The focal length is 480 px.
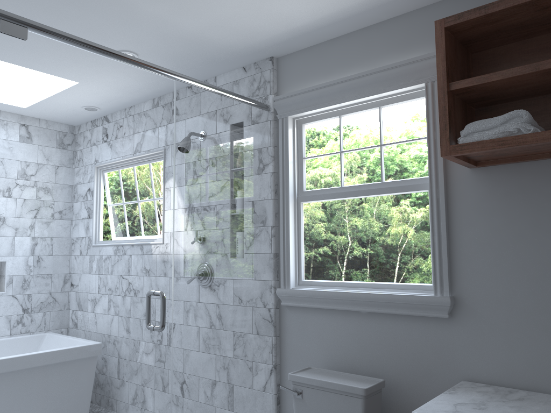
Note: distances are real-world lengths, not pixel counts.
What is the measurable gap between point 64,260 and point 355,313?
175 inches

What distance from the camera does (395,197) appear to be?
1476cm

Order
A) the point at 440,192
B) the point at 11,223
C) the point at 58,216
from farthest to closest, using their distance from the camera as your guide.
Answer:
the point at 58,216 > the point at 11,223 > the point at 440,192

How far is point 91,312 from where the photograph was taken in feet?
17.7

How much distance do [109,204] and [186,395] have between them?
2709mm

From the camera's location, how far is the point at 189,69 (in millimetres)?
3137

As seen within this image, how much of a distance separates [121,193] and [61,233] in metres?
0.87

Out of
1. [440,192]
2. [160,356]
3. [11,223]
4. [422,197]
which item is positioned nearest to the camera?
[440,192]

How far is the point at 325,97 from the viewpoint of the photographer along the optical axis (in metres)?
2.67

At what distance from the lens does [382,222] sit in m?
14.7

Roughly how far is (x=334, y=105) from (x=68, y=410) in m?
3.79

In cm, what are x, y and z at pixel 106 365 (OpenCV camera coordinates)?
(-179, 169, 505)

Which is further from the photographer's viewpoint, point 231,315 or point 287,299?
point 231,315

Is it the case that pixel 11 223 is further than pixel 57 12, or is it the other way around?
pixel 11 223

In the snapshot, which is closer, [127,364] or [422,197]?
[127,364]

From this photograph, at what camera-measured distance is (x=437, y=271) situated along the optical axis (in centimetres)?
221

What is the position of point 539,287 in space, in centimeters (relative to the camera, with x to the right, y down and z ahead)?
(108, 33, 196)

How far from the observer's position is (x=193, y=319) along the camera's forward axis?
16.7 ft

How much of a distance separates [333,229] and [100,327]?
10.6m

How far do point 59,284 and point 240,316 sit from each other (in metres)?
2.20

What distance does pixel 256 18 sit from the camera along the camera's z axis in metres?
2.47

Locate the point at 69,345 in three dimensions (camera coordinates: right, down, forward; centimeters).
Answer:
(-215, 145, 497)

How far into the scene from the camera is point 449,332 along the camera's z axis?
218cm
